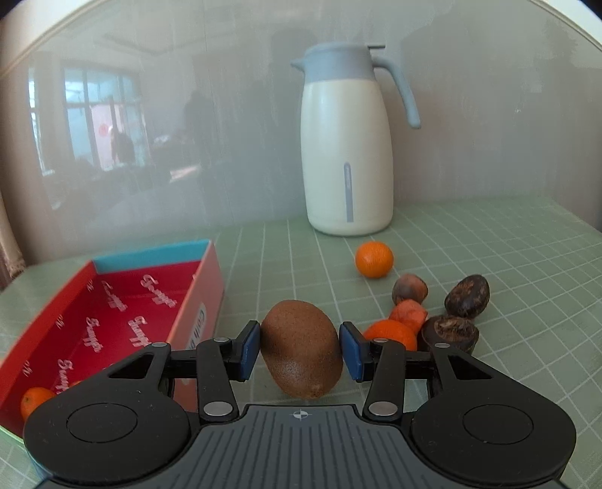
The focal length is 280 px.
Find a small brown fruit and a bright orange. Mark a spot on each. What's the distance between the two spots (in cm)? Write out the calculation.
Small brown fruit: pixel (409, 288), depth ~ 21.8 cm
Bright orange: pixel (374, 259), depth ~ 26.7 cm
Gap in the image plane ~ 3.0 cm
Depth gap = 26.7 - 21.8 = 4.9 cm
Straight-line distance = sqrt(gap in the image plane**2 + depth gap**2) = sqrt(3.0**2 + 4.9**2) = 5.7 cm
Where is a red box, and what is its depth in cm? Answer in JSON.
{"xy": [112, 301], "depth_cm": 28.6}
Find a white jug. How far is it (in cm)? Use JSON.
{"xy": [347, 143], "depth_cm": 31.7}
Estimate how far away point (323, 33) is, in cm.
34.4
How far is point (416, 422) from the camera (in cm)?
5.3
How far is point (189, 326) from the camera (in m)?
0.179
